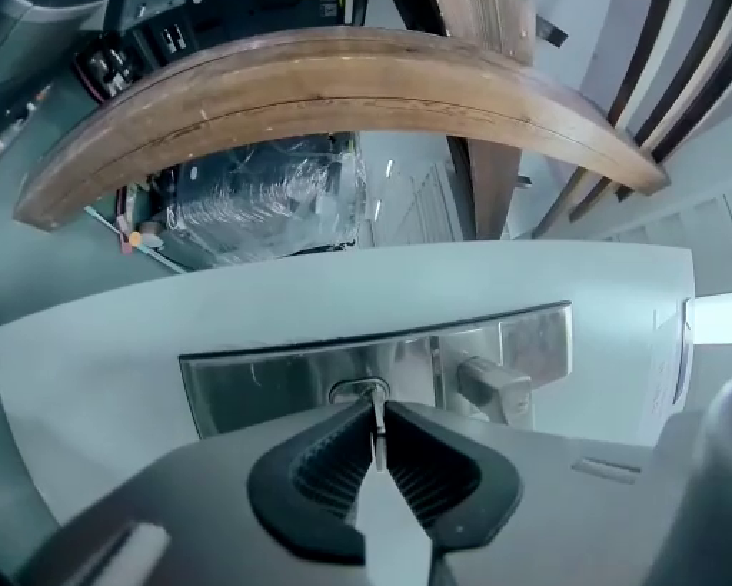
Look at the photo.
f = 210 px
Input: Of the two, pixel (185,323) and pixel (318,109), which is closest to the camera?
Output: pixel (185,323)
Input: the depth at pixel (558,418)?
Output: 15.3 centimeters
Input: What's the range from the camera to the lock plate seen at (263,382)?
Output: 12.8 centimeters
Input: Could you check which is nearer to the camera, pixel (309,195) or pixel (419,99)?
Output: pixel (419,99)
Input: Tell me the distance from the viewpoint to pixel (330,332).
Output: 13.4 centimeters
